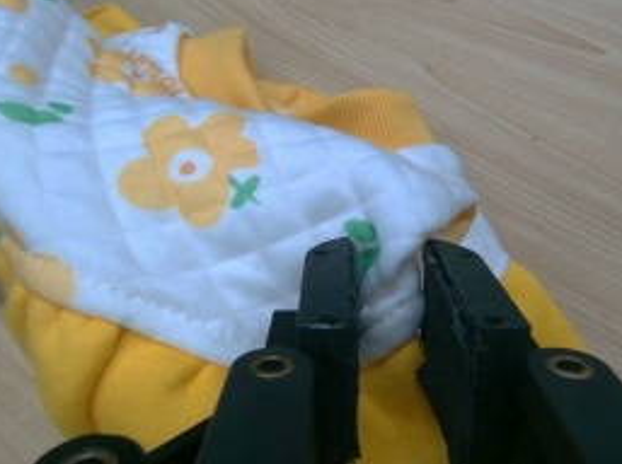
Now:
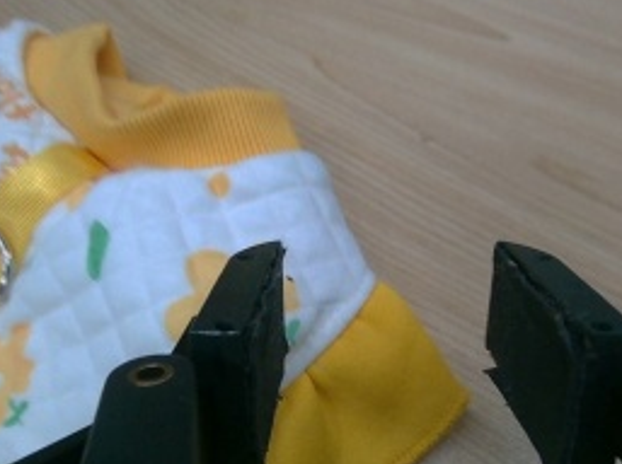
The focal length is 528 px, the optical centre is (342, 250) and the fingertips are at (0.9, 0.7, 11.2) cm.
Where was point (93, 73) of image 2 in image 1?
[244, 72]
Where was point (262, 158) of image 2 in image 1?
[406, 149]
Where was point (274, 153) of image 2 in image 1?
[416, 146]
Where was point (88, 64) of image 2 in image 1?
[239, 63]
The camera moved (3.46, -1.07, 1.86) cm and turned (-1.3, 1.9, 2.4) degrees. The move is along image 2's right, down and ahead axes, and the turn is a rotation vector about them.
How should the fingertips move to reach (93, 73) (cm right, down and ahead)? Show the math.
Match in image 1: (244, 72)
Lens distortion: small
Corrected for the turn = (244, 72) rotated by (1.3, -1.9, -2.4) degrees = (217, 62)
Parallax in x = 217 - 93 = 124 px
Pixels from centre = 217 - 342 = -125 px
Depth = (focal length * move right - pixels from centre * move ahead) / parallax = (528 * 3.46 - (-125) * 1.86) / 124 = (1826.88 - (-232.5)) / 124 = 2059.38 / 124 = 16.6 cm
Right of the camera = (x - centre x) * depth / focal length = (93 - 342) * 16.6 / 528 = -7.8 cm
Down from the camera = (y - centre y) * depth / focal length = (73 - 250) * 16.6 / 528 = -5.6 cm
Offset = (right, down, depth) - fingertips = (-7.8, -5.6, 16.6) - (0.9, 0.7, 11.2) = (-8.7, -6.3, 5.4) cm
Between the fingers? no
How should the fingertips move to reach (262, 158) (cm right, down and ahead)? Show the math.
Match in image 1: (406, 149)
Lens distortion: small
Corrected for the turn = (406, 149) rotated by (1.3, -1.9, -2.4) degrees = (384, 135)
Parallax in x = 384 - 262 = 122 px
Pixels from centre = 384 - 342 = 42 px
Depth = (focal length * move right - pixels from centre * move ahead) / parallax = (528 * 3.46 - 42 * 1.86) / 122 = (1826.88 - 78.12) / 122 = 1748.76 / 122 = 14.3 cm
Right of the camera = (x - centre x) * depth / focal length = (262 - 342) * 14.3 / 528 = -2.2 cm
Down from the camera = (y - centre y) * depth / focal length = (158 - 250) * 14.3 / 528 = -2.5 cm
Offset = (right, down, depth) - fingertips = (-2.2, -2.5, 14.3) - (0.9, 0.7, 11.2) = (-3.1, -3.2, 3.1) cm
Between the fingers? no
